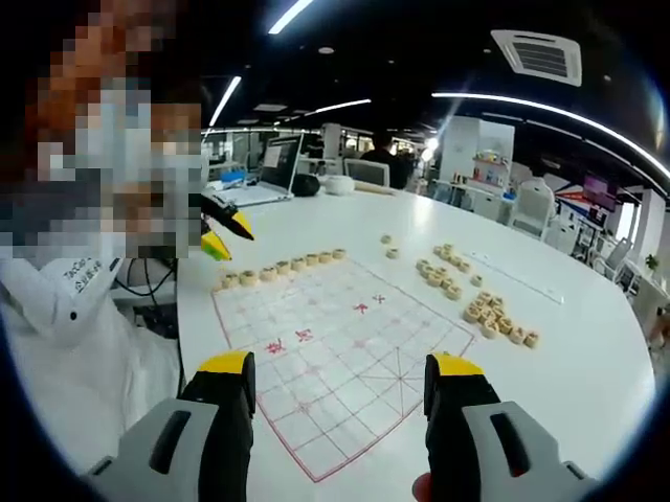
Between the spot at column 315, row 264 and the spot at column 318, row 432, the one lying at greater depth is the spot at column 315, row 264.
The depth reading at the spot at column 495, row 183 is 299.7 cm.
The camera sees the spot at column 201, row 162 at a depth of 25.4 cm.
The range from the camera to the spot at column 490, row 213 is 264.8 cm.
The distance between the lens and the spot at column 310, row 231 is 53.8 cm.
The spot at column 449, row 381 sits 7.8 cm from the camera.
